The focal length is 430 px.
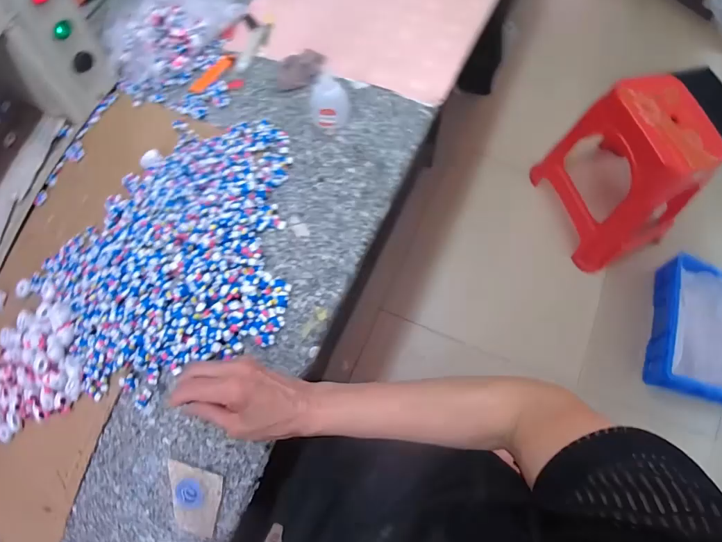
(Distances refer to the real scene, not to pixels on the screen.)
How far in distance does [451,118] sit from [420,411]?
121.8 centimetres

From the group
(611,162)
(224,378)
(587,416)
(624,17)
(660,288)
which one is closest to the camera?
(587,416)

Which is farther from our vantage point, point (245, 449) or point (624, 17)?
point (624, 17)

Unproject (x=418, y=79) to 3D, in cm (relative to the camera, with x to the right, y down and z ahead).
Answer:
(7.2, -24.9, 51.1)

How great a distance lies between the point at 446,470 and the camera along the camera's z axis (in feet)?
1.316

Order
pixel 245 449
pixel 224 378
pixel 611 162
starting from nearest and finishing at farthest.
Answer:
pixel 224 378 → pixel 245 449 → pixel 611 162

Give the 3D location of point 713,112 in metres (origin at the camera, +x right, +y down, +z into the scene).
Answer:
(1.426, -0.655, 1.211)

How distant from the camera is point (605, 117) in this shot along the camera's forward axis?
0.894 m

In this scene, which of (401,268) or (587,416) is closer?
(587,416)

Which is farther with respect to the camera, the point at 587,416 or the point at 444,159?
the point at 444,159

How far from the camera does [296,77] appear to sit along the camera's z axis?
0.507 meters

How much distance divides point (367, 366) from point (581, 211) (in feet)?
2.421

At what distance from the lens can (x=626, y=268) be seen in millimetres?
1176

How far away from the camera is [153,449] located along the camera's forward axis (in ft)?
1.266

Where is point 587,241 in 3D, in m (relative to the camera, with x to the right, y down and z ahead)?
(0.644, -0.085, 1.099)

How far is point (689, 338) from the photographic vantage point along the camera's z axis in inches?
37.18

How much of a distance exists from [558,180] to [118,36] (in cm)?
115.0

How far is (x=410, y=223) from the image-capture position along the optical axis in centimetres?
123.8

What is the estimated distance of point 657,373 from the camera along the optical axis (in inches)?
37.89

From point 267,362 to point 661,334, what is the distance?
44.50 inches

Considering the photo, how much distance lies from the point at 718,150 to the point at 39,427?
145.6cm

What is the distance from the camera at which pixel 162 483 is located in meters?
0.375

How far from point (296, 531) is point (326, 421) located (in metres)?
0.221
